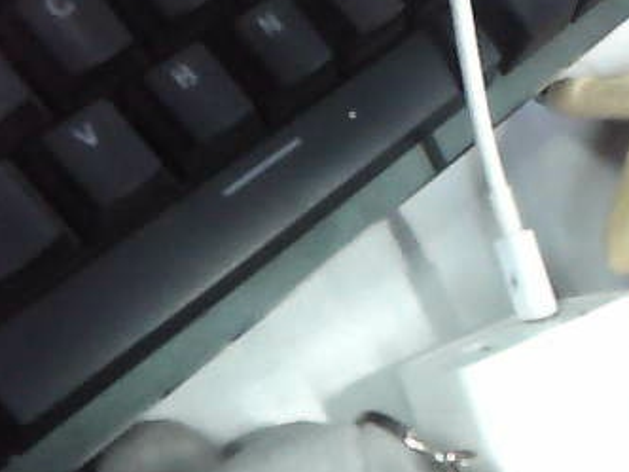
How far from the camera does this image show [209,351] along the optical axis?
15.5 cm

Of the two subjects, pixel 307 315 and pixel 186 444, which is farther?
pixel 307 315

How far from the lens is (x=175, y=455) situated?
5.81 inches

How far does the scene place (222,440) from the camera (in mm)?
167

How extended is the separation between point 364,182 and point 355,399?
0.149 feet

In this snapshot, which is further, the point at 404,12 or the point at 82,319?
the point at 404,12

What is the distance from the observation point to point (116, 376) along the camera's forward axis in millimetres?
143

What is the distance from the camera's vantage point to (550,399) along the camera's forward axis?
150mm

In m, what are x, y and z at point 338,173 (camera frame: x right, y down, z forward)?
(0.004, -0.011, 0.155)

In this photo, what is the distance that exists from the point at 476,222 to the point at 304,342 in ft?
0.169

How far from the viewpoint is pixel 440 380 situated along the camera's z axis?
0.504 feet

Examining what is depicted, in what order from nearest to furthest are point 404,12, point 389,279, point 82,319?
point 82,319
point 404,12
point 389,279

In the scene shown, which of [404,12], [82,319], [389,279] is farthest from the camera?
[389,279]

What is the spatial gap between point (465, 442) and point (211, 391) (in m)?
0.051

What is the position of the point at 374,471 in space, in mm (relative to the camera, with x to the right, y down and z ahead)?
(8, 34, 120)

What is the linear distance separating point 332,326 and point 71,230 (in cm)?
6.2

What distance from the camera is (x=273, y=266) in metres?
0.160

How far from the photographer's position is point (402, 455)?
12.5cm

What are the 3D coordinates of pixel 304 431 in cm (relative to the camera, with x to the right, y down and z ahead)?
(-0.2, 3.0, 13.2)

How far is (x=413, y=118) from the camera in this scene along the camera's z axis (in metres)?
0.163

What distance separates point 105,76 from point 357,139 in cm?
4.4

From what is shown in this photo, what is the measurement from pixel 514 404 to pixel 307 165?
2.21 inches

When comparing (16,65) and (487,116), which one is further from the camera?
(487,116)
